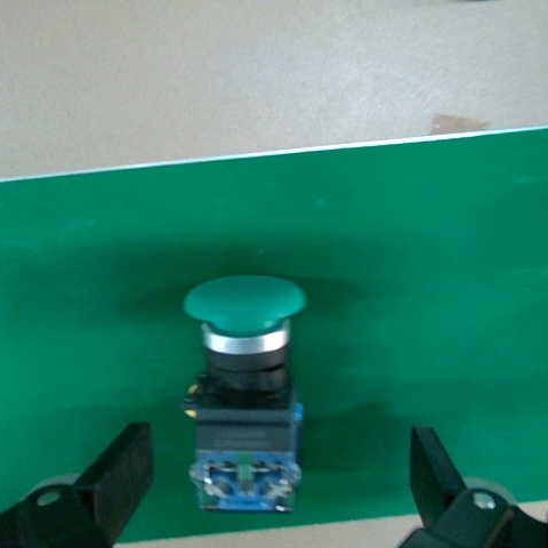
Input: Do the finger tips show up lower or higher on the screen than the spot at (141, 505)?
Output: Higher
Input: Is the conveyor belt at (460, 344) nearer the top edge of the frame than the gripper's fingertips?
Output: Yes
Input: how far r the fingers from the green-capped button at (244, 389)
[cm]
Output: 3.5cm
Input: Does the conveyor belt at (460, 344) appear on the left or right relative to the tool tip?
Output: Right
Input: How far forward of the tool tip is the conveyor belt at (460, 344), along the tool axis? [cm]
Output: 0.5cm
